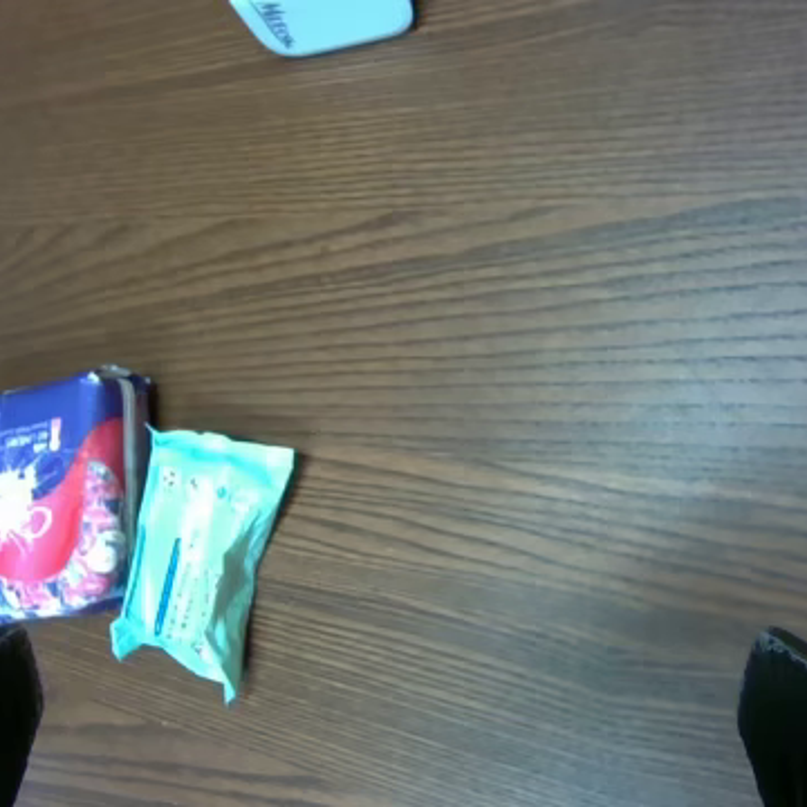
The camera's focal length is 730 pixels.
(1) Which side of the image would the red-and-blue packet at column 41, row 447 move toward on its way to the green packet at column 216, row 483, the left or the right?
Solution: right
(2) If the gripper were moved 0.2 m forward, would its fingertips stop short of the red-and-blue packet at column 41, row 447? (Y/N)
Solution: Y
